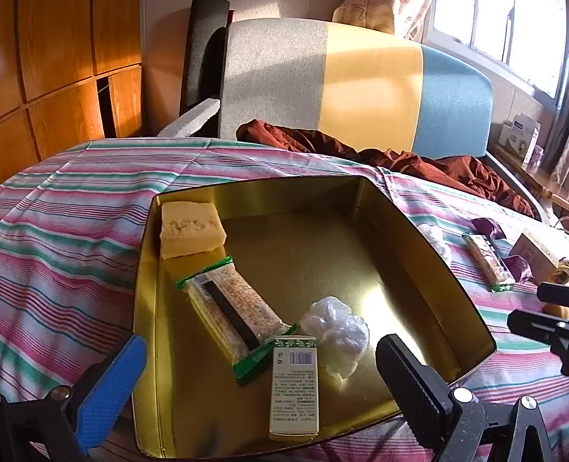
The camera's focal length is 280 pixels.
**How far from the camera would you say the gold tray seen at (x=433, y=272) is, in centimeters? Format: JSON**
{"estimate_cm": 25.3}

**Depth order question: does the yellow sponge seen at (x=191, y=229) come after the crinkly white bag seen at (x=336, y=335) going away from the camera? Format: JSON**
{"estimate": true}

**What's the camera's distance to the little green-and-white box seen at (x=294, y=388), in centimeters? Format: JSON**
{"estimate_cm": 15.2}

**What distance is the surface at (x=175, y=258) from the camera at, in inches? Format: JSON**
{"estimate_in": 11.0}

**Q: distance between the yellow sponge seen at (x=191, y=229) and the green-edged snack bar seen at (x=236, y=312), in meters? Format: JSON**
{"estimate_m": 0.113}

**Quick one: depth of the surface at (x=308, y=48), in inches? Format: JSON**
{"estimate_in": 33.2}

